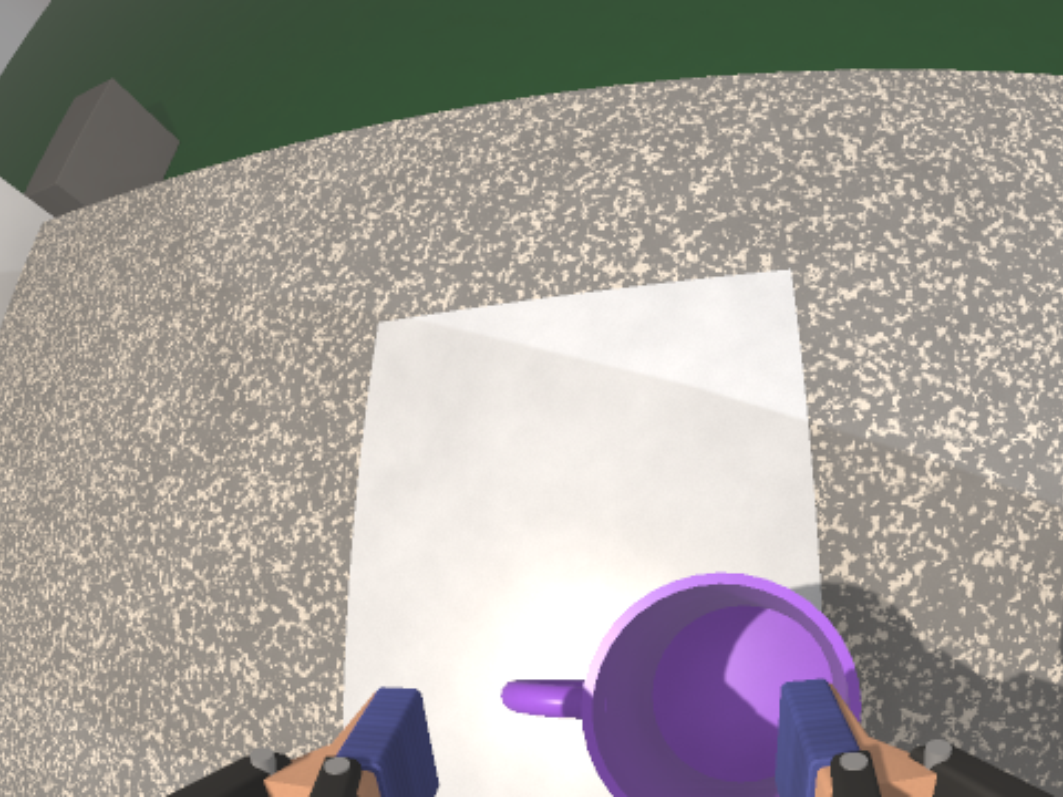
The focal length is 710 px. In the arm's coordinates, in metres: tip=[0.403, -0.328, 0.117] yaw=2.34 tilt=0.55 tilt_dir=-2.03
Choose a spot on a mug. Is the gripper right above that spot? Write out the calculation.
Mug: at (696, 687)
Where the gripper would land: (689, 706)
Offset right in the picture ≈ 0.003 m
Offset up in the picture ≈ 0.008 m
Picture right, in the arm's axes = (cos(yaw), sin(yaw)) = (cos(2.34), sin(2.34)) = (-0.696, 0.718)
Picture up, in the arm's axes = (-sin(yaw), cos(yaw)) = (-0.718, -0.696)
Move = offset right × picture right + offset up × picture up = 0.003 × (-0.696, 0.718) + 0.008 × (-0.718, -0.696) = (-0.008, -0.003) m
Goal = tip + move = (0.403, -0.328) + (-0.008, -0.003) = (0.395, -0.331) m
Distance to move = √((-0.008)² + (-0.003)²) = 0.009 m
Lined up (within 0.02 m)? 0.009 < 0.02, so yes
